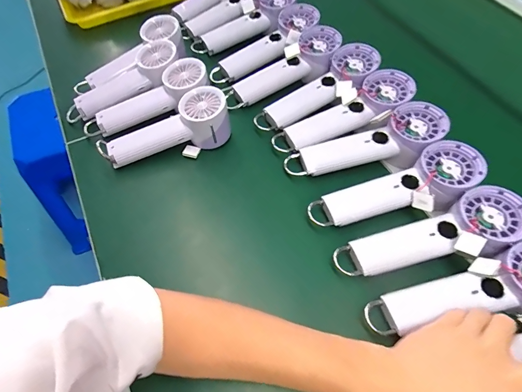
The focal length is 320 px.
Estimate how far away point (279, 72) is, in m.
0.477
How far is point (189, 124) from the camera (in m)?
0.414
